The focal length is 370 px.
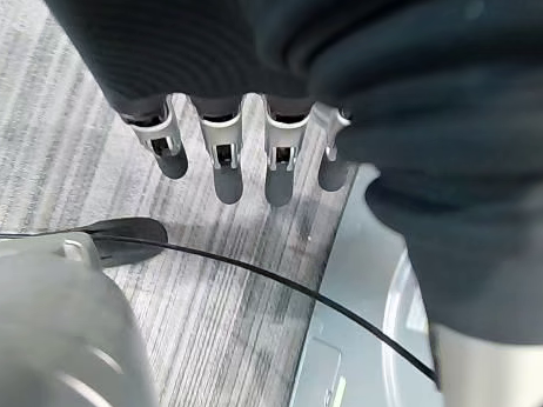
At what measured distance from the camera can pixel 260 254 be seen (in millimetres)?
563

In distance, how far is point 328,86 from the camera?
0.074m

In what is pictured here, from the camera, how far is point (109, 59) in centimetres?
8.3

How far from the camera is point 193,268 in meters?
0.528

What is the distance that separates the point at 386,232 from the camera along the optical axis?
1.763ft

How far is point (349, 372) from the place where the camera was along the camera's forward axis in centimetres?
48.5

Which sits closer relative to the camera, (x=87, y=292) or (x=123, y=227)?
(x=87, y=292)

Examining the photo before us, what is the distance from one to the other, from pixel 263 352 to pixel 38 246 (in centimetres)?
38.6

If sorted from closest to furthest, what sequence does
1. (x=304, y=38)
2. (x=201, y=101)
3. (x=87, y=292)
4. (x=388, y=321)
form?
(x=304, y=38)
(x=201, y=101)
(x=87, y=292)
(x=388, y=321)

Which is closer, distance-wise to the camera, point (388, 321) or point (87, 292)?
point (87, 292)

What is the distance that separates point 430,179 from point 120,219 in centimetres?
49.1

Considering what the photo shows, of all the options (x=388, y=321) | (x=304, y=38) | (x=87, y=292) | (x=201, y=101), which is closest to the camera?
(x=304, y=38)

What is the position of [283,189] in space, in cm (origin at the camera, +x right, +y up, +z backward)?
(0.6, 0.6, -18.6)

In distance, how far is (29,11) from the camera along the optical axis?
48.4cm

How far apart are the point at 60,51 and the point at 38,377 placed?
49.9cm

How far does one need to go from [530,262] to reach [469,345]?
27 millimetres

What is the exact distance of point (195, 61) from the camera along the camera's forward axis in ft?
0.270

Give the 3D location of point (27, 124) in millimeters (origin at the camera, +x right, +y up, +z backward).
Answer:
(-310, 99, -475)

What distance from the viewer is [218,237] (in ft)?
1.782

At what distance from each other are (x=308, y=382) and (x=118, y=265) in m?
0.339

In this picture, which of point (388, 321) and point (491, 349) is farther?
point (388, 321)

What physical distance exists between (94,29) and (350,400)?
0.505m

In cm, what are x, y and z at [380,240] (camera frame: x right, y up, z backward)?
(15.9, -5.6, -54.1)
